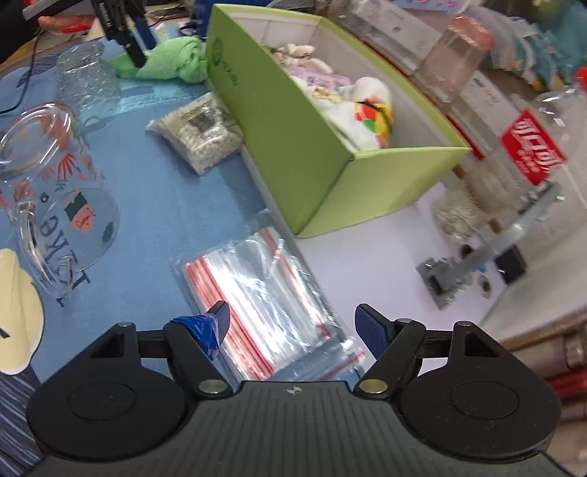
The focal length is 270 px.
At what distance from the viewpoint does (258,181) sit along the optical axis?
0.226m

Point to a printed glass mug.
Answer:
[48,176]

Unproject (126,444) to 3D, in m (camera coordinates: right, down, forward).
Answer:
(-0.031, 0.037, 0.032)

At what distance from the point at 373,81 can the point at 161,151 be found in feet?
0.696

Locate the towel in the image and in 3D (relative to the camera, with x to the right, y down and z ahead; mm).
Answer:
(172, 61), at (-142, -209, 247)

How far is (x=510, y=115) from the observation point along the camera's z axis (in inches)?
9.79

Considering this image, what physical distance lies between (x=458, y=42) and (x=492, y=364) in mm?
290

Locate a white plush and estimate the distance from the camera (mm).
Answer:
(363, 110), 184 mm

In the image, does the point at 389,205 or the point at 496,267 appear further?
the point at 496,267

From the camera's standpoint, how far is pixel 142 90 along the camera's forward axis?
10.08 inches

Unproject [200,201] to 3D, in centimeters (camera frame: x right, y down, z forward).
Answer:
(-7.5, -3.0, 20.9)

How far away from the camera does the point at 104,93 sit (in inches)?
7.77

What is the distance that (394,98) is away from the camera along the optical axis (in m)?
0.250

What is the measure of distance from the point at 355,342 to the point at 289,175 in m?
0.124

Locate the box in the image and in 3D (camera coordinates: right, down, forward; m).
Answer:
(294, 147), at (-0.001, -0.059, 0.167)

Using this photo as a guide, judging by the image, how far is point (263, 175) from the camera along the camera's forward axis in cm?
21.7

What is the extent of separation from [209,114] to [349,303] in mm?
197

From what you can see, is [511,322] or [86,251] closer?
[86,251]

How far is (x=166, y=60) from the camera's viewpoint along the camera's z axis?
0.247m

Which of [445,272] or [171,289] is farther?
[445,272]

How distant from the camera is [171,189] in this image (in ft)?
0.678
